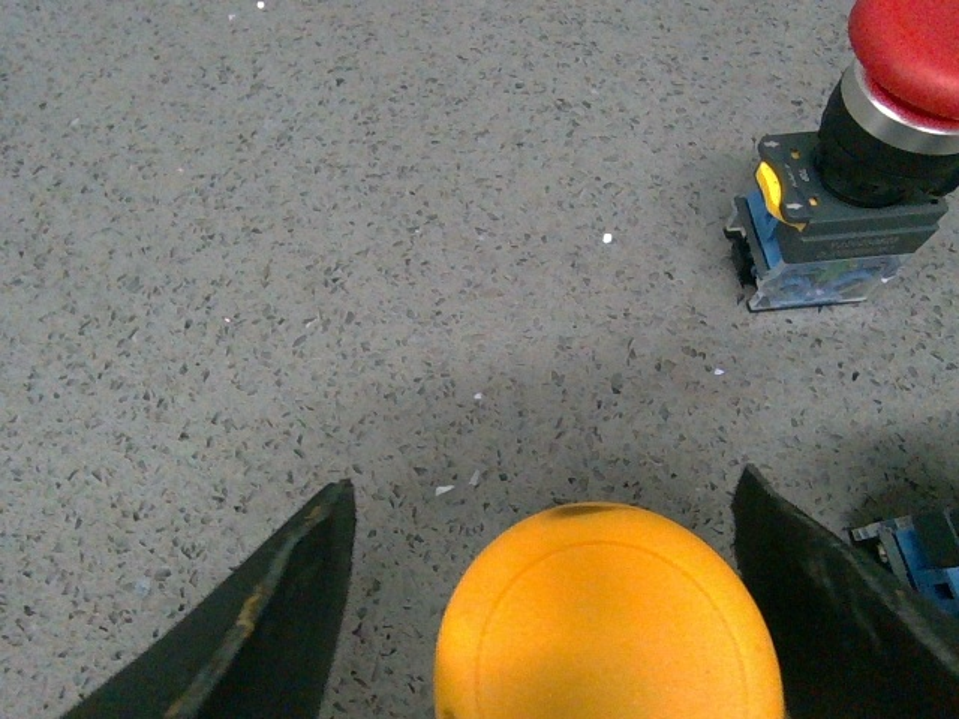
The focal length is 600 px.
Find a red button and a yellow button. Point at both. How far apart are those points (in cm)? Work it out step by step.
Red button: at (904, 38), depth ≈ 10.2 cm
Yellow button: at (597, 613), depth ≈ 6.7 cm
Offset across the image ≈ 10.3 cm
Depth offset = 10.2 - 6.7 = 3.5 cm
Straight-line distance = √(offset across the image² + depth offset²) = √(10.3² + 3.5²) = 10.9 cm
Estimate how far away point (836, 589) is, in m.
0.074
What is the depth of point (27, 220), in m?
0.192
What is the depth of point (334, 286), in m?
0.175
